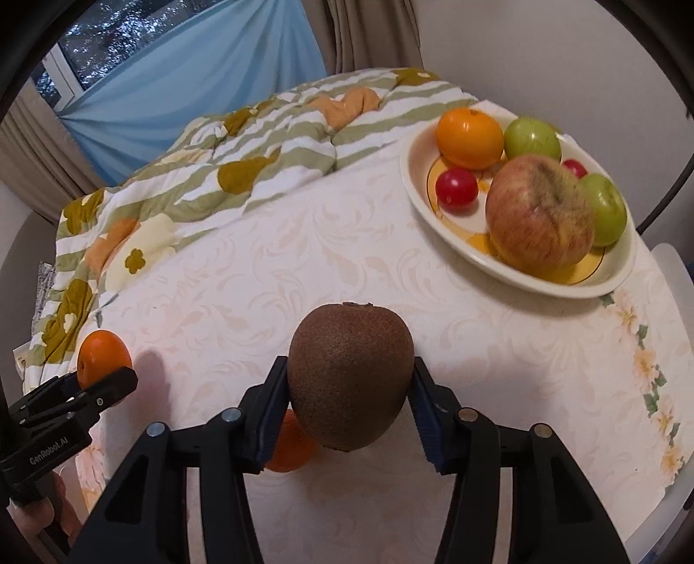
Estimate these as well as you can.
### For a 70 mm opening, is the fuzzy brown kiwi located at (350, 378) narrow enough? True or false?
true

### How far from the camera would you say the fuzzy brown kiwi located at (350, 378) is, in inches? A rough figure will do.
3 in

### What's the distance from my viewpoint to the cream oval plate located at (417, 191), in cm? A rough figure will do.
16 cm

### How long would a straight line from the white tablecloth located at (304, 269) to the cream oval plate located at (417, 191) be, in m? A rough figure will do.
0.09 m

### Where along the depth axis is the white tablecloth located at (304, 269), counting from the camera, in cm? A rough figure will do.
19 cm

